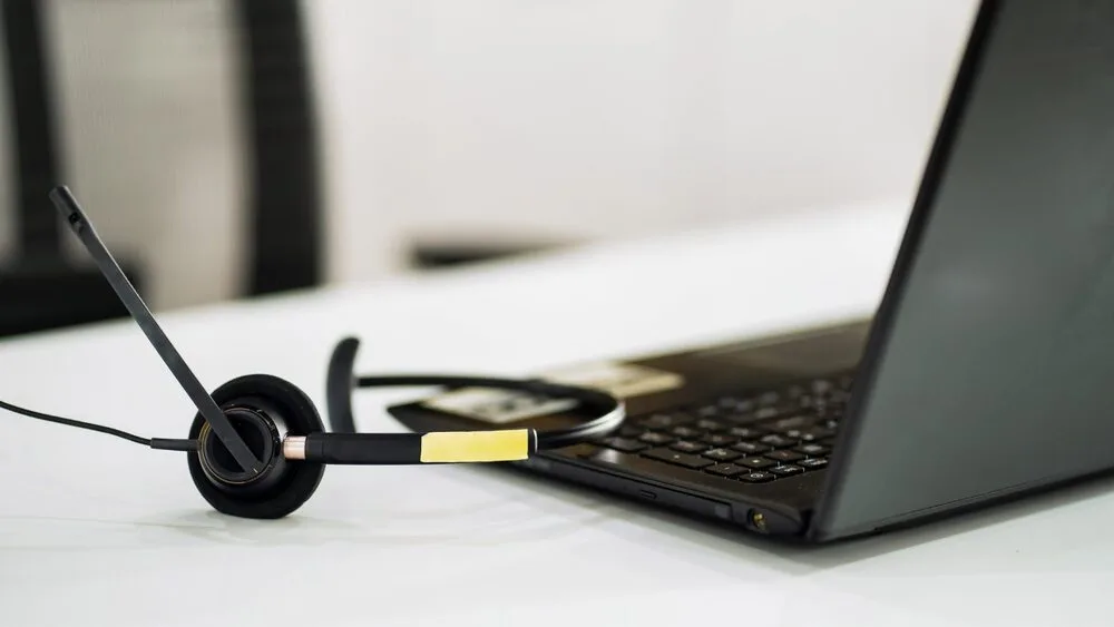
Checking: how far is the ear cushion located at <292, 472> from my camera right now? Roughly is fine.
83 centimetres, roughly.
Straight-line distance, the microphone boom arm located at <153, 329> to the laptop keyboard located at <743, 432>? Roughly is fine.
About 27 centimetres apart.
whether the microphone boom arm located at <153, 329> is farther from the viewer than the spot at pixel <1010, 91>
yes
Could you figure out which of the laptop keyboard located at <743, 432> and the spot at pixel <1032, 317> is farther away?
The laptop keyboard located at <743, 432> is farther.
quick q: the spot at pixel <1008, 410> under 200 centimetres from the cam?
yes
